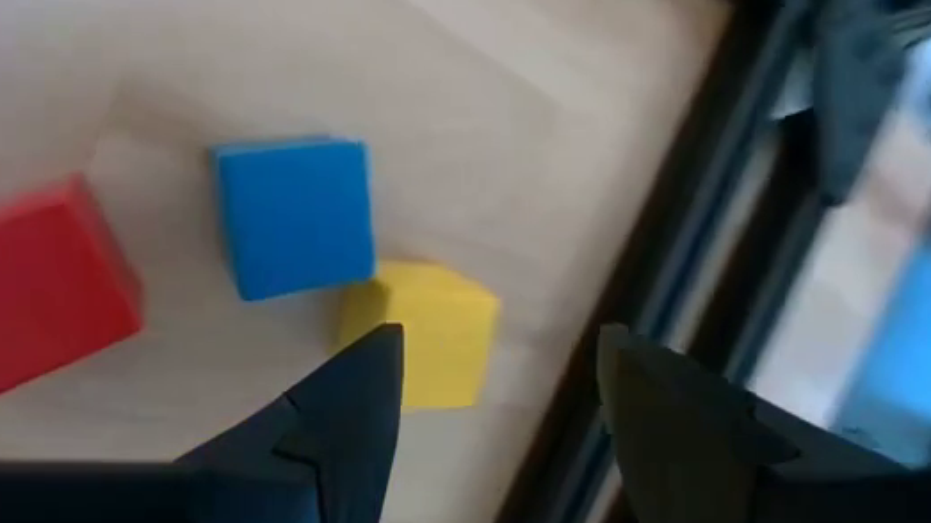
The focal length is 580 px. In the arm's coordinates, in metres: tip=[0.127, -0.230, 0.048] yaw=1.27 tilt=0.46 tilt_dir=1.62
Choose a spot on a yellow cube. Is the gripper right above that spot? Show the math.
Yellow cube: pixel (417, 294)
Spot straight below the gripper: (435, 301)
Error right in the picture ≈ -0.005 m
Error up in the picture ≈ 0.003 m
Picture right, in the arm's axes = (cos(yaw), sin(yaw)) = (cos(1.27), sin(1.27)) = (0.296, 0.955)
Picture up, in the arm's axes = (-sin(yaw), cos(yaw)) = (-0.955, 0.296)
Move = error right · picture right + error up · picture up = -0.005 · (0.296, 0.955) + 0.003 · (-0.955, 0.296) = (-0.004, -0.004) m
New position = tip + move = (0.127, -0.230) + (-0.004, -0.004) = (0.123, -0.234) m
Distance to move = √((-0.004)² + (-0.004)²) = 0.006 m
Lined up (within 0.02 m)? 0.006 < 0.02, so yes
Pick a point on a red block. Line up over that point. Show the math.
Red block: pixel (9, 285)
Spot straight below the gripper: (435, 301)
Error right in the picture ≈ -0.082 m
Error up in the picture ≈ 0.013 m
Picture right, in the arm's axes = (cos(yaw), sin(yaw)) = (cos(1.27), sin(1.27)) = (0.296, 0.955)
Picture up, in the arm's axes = (-sin(yaw), cos(yaw)) = (-0.955, 0.296)
Move = error right · picture right + error up · picture up = -0.082 · (0.296, 0.955) + 0.013 · (-0.955, 0.296) = (-0.037, -0.074) m
New position = tip + move = (0.127, -0.230) + (-0.037, -0.074) = (0.090, -0.304) m
Distance to move = √((-0.037)² + (-0.074)²) = 0.083 m
Lined up before the move (within 0.02 m)? 0.083 ≥ 0.02, so no
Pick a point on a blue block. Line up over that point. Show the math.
Blue block: pixel (294, 207)
Spot straight below the gripper: (435, 301)
Error right in the picture ≈ -0.031 m
Error up in the picture ≈ 0.024 m
Picture right, in the arm's axes = (cos(yaw), sin(yaw)) = (cos(1.27), sin(1.27)) = (0.296, 0.955)
Picture up, in the arm's axes = (-sin(yaw), cos(yaw)) = (-0.955, 0.296)
Move = error right · picture right + error up · picture up = -0.031 · (0.296, 0.955) + 0.024 · (-0.955, 0.296) = (-0.032, -0.023) m
New position = tip + move = (0.127, -0.230) + (-0.032, -0.023) = (0.095, -0.253) m
Distance to move = √((-0.032)² + (-0.023)²) = 0.039 m
Lined up before the move (within 0.02 m)? 0.039 ≥ 0.02, so no
